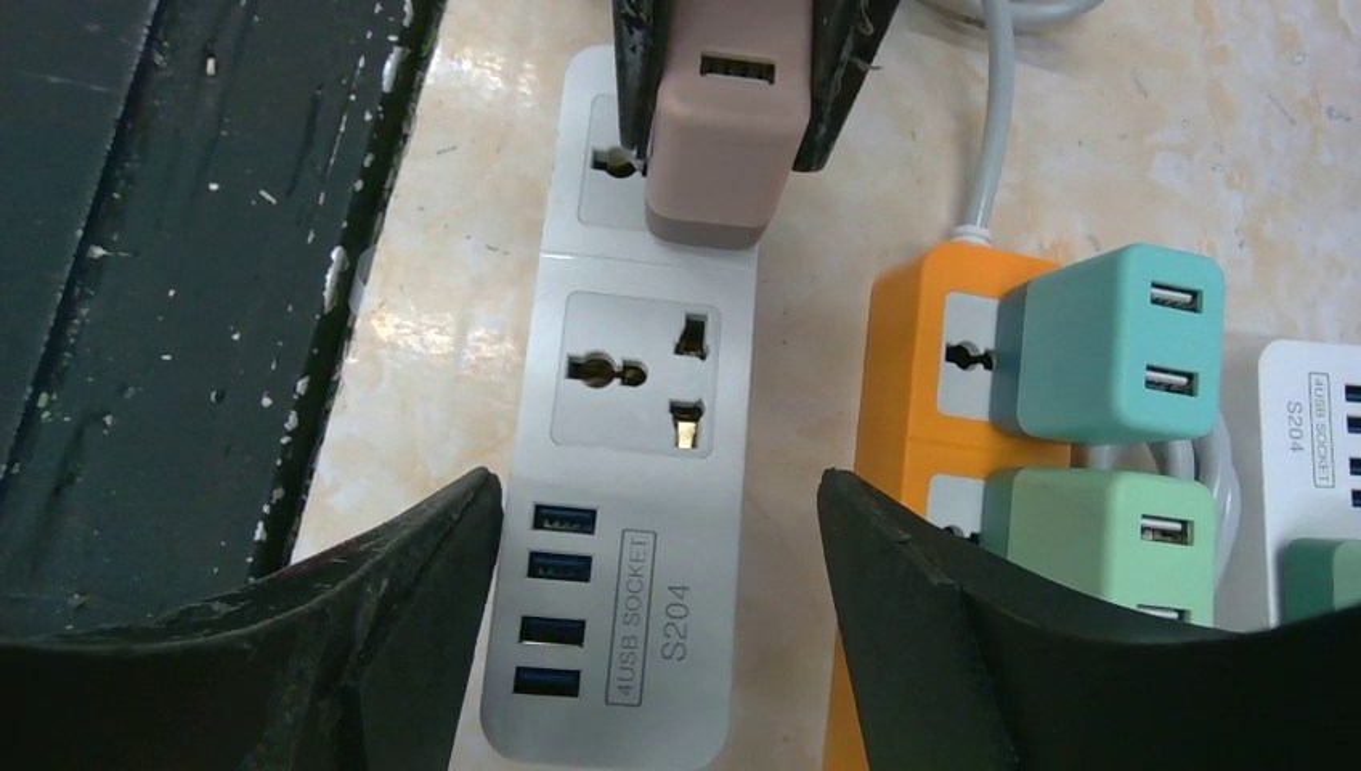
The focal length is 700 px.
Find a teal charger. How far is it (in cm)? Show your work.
Position in the image: (1113, 325)
Opposite edges: (1102, 442), (1114, 252)
Size in pixels = √((1114 − 1102)² + (442 − 252)²) = 190 px
Actual size ≈ 4.1 cm
Depth = focal length × actual size / size in pixels = 700 × 4.1 / 190 = 15.1 cm
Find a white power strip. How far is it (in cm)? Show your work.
Position in the image: (607, 689)
Opposite edges: (521, 400), (747, 419)
Size in pixels = √((747 − 521)² + (419 − 400)²) = 227 px
Actual size ≈ 4.7 cm
Depth = focal length × actual size / size in pixels = 700 × 4.7 / 227 = 14.5 cm
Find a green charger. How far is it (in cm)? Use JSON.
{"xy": [1108, 530], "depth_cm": 13.8}
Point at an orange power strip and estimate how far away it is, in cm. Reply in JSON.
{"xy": [918, 445], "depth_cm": 18.0}
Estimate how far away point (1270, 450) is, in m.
0.197
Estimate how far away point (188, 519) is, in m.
0.178
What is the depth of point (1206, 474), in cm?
19.0
